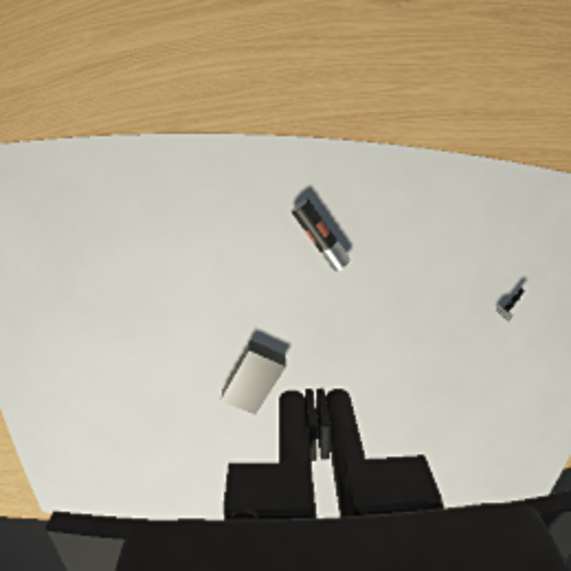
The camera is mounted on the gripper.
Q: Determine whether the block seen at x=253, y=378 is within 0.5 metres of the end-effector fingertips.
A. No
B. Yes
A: B
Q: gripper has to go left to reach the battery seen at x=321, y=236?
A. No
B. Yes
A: A
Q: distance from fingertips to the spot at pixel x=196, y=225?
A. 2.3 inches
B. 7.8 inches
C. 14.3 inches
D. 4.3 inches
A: B
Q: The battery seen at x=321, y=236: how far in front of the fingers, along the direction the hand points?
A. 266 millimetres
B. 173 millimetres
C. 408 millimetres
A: B
